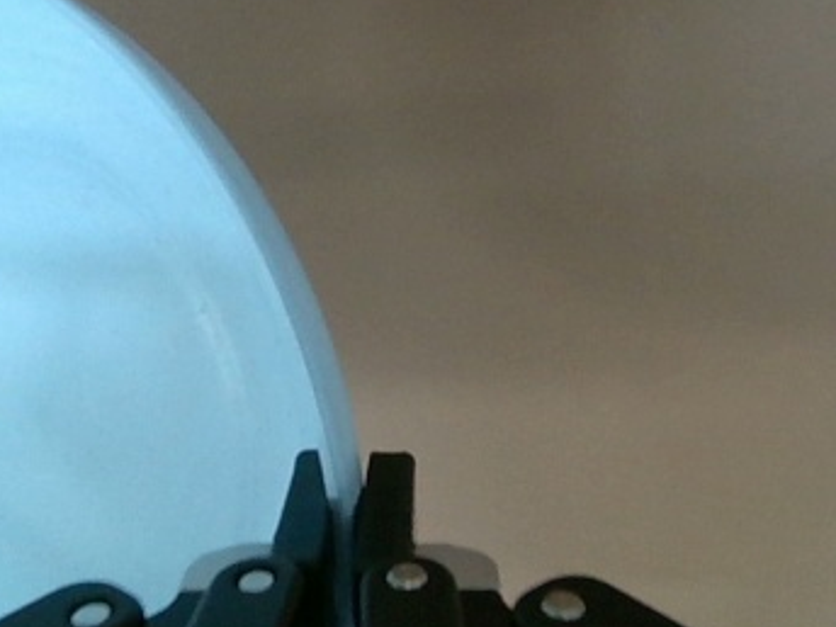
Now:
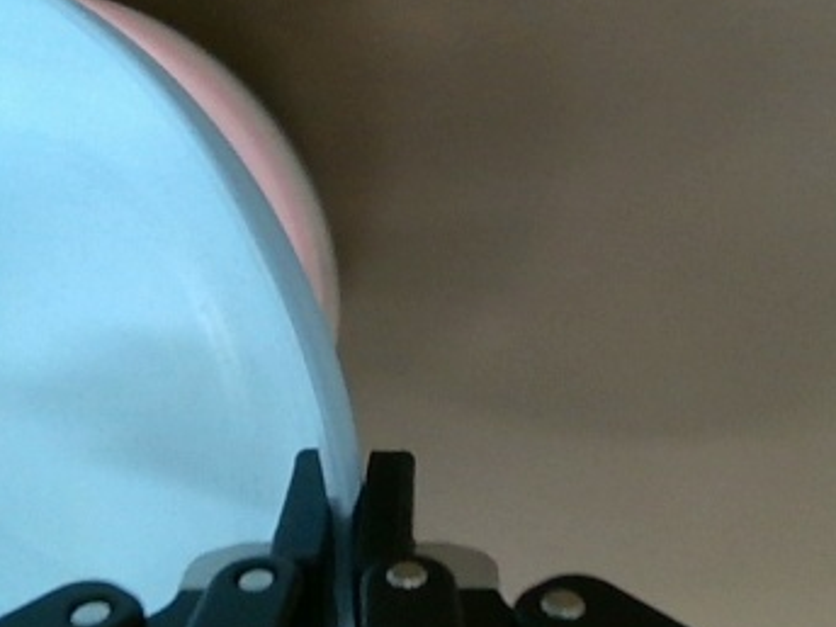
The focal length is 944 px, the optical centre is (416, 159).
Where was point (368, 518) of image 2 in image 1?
on the gripper
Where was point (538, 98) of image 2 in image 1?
hidden
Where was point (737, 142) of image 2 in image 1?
hidden
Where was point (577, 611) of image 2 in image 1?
on the gripper
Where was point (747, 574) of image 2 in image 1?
hidden
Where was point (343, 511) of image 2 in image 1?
on the gripper
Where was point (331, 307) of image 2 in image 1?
out of view
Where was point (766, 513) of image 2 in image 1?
hidden
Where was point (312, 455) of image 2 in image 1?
on the gripper
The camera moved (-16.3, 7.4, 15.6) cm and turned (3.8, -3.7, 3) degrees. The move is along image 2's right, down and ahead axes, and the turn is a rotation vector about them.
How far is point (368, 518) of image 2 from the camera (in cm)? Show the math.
In image 1: it moves with the camera, so can't triangulate
Depth ≈ 13.5 cm
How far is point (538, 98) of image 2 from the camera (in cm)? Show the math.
In image 1: hidden, so can't triangulate
Depth ≈ 28.7 cm
